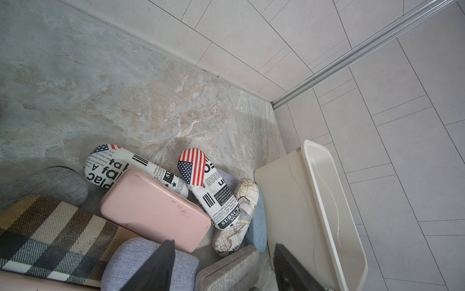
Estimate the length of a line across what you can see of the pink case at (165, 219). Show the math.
Physical span ≈ 16.3 cm
Endpoints: (111, 187), (200, 241)
Span in the image = √((200 − 111)² + (241 − 187)²) = 104 px
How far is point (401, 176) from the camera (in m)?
0.492
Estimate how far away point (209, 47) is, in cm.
44.8
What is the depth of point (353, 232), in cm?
44.0
